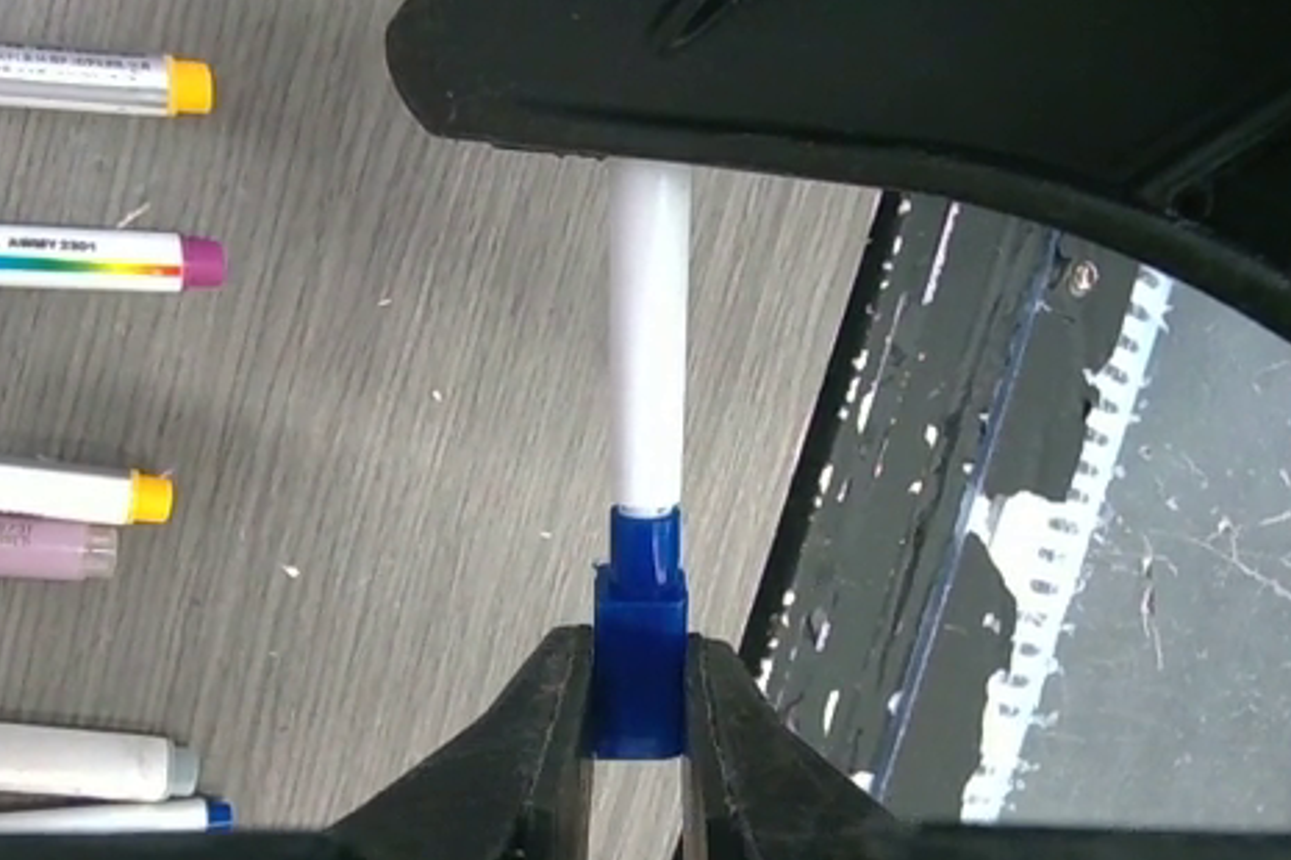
Comparing the blue cap at (639,586) with the yellow cap at (190,79), the nearer to the camera is the blue cap.
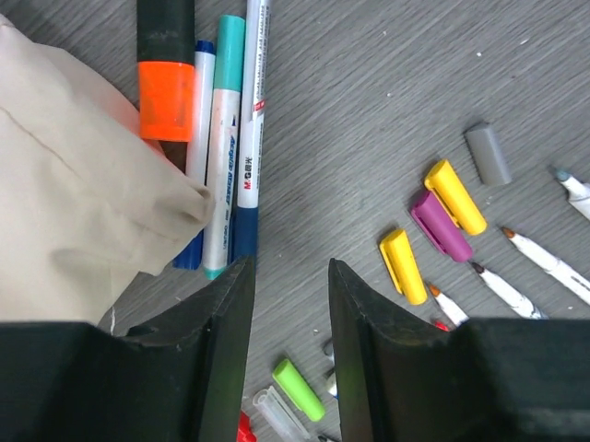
Comparing the green cap at (232,27) with the grey pen cap at (486,151), the nearer to the camera is the green cap.
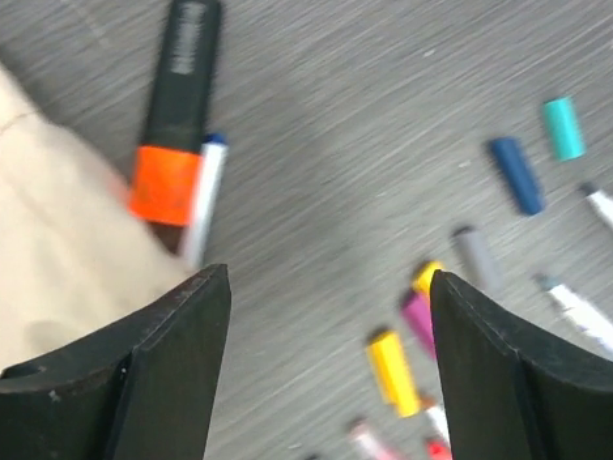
Comparing the yellow cap at (386,354) with the beige cloth, the nearer to the camera is the beige cloth.
